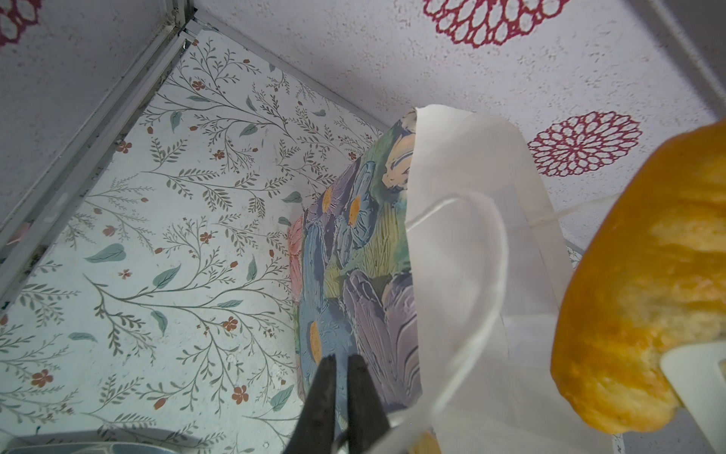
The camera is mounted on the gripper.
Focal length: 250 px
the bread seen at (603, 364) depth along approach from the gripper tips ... 0.7 cm.
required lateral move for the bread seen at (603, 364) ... Right.
